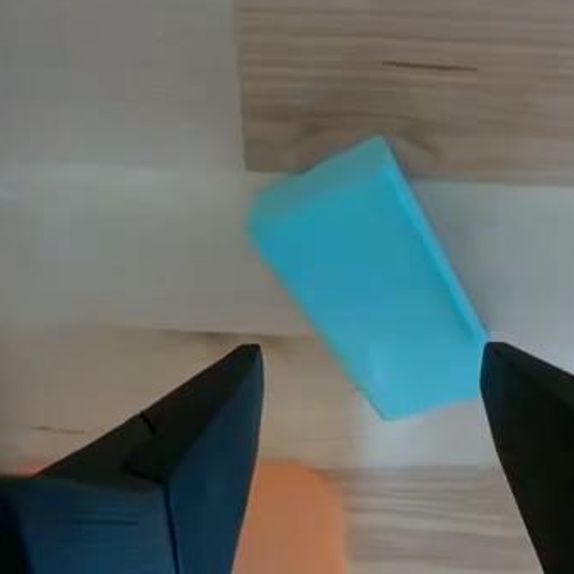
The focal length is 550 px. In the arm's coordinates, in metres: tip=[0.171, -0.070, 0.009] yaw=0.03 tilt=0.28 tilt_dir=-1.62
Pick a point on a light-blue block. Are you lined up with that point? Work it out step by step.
Light-blue block: pixel (366, 322)
Where the gripper would land: (368, 329)
Gap right in the image ~ 0.000 m
Gap up in the image ~ 0.002 m
Image right, in the arm's axes = (cos(yaw), sin(yaw)) = (cos(0.03), sin(0.03)) = (1.000, 0.030)
Image up, in the arm's axes = (-sin(yaw), cos(yaw)) = (-0.030, 1.000)
Move = gap right * image right + gap up * image up = 0.000 * (1.000, 0.030) + 0.002 * (-0.030, 1.000) = (0.000, 0.002) m
Target = tip + move = (0.171, -0.070) + (0.000, 0.002) = (0.171, -0.068) m
Distance to move = sqrt(0.000**2 + 0.002**2) = 0.002 m
Lined up (within 0.02 m)? 0.002 < 0.02, so yes
